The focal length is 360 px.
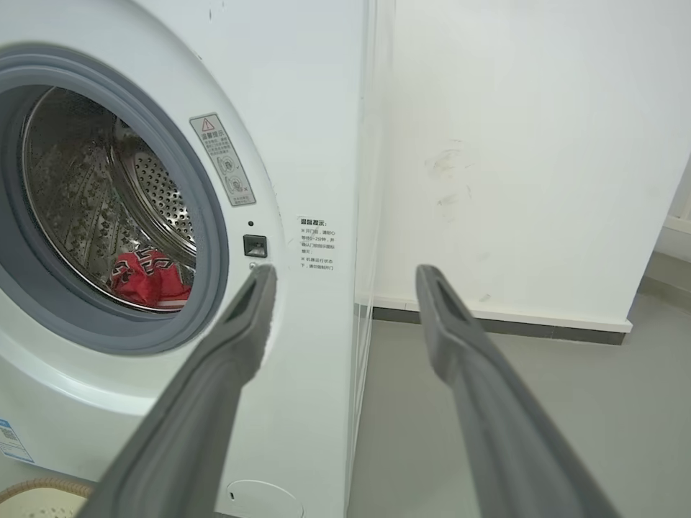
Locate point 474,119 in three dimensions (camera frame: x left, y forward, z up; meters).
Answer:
(-0.290, 0.792, 0.313)

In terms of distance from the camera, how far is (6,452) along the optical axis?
581mm

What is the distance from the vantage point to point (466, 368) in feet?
0.265

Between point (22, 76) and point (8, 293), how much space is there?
278mm

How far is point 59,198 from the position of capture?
604 mm

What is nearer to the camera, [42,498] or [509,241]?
[42,498]

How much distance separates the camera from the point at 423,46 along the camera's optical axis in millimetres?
747

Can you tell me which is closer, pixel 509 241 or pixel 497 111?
pixel 497 111

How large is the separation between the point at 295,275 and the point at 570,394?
785mm

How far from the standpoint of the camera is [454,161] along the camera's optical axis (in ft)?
2.745

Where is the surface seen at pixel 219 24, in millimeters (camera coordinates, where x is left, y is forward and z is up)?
(90, 248, 169)

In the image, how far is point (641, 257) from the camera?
33.30 inches

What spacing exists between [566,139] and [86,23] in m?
0.862

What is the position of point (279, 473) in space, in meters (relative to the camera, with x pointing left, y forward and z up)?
(0.087, 0.466, -0.283)

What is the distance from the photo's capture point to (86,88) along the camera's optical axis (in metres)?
0.299

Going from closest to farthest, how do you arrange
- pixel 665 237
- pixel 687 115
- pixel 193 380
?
1. pixel 193 380
2. pixel 687 115
3. pixel 665 237

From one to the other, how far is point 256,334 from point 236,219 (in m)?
0.265

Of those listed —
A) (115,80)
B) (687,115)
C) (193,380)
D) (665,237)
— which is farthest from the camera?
(665,237)

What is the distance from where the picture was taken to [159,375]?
448mm

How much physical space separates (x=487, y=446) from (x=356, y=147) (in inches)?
9.33

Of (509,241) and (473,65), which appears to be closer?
(473,65)

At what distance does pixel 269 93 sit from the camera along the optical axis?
263mm

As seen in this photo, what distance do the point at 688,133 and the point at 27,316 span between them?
1228 millimetres
